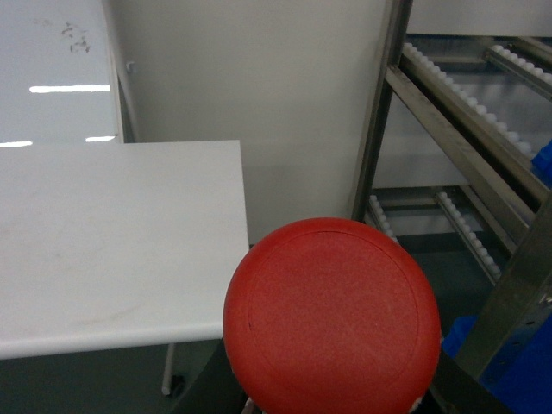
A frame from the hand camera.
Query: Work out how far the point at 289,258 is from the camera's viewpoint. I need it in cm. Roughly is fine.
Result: 6 centimetres.
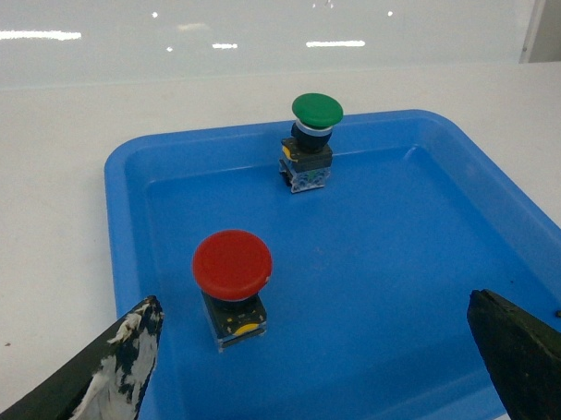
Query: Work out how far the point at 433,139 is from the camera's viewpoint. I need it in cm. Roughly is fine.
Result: 38 centimetres.
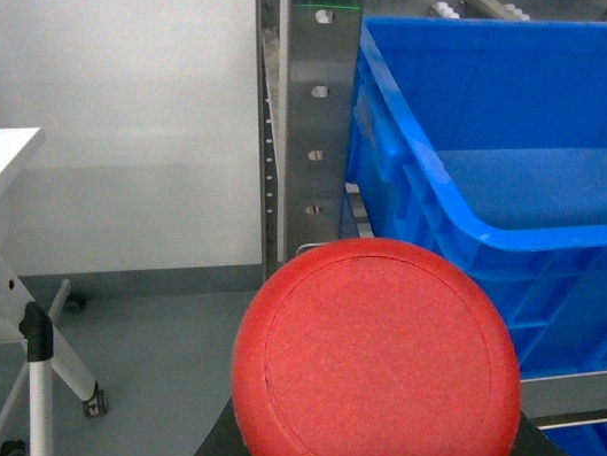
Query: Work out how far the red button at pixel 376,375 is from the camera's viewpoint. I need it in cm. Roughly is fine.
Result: 6 centimetres.
